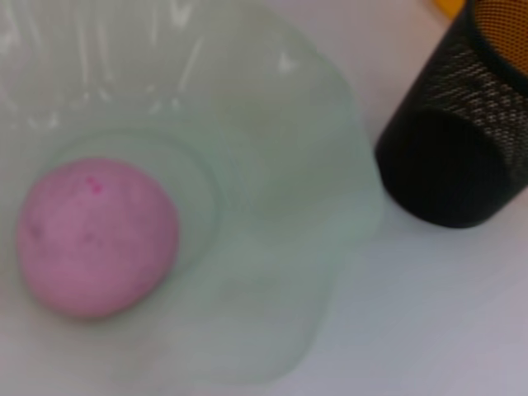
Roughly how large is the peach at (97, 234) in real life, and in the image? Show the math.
True size ≈ 6.6 cm
Edges: (97, 158), (97, 316)
Apparent size = 316 − 158 = 158 px
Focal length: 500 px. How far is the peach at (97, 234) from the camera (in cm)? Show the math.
Depth = focal length × true size ÷ apparent size = 500 × 6.6 ÷ 158 = 20.9 cm
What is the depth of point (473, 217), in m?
0.268
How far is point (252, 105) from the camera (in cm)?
27.2
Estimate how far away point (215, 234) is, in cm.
25.2
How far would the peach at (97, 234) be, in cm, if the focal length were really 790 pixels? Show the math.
Depth = focal length × true size ÷ apparent size = 790 × 6.6 ÷ 158 = 33.0 cm
